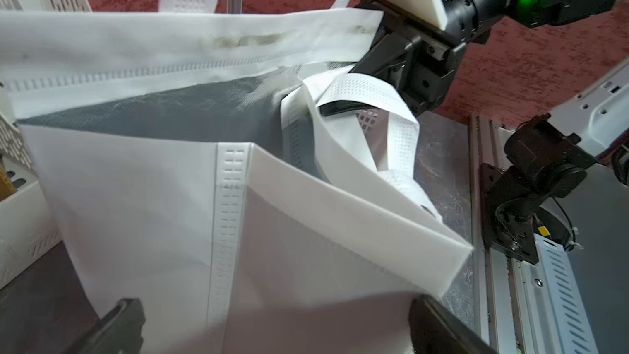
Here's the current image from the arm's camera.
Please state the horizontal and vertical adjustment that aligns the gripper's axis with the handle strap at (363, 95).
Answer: 2.5 inches right, 1.2 inches up
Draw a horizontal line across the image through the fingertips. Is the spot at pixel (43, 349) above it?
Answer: no
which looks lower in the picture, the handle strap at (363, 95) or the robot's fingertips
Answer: the robot's fingertips
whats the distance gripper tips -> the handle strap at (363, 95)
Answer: 6.2 inches
